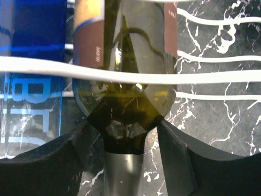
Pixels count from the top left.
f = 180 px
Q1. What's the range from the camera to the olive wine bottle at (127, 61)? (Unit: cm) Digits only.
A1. 9.7

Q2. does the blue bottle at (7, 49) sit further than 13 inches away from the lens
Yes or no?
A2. No.

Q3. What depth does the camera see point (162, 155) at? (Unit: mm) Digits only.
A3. 136

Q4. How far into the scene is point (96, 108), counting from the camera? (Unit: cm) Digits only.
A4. 10.7

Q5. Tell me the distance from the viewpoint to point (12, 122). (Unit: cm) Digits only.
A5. 14.1

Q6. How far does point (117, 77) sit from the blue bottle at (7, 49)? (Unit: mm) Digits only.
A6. 126

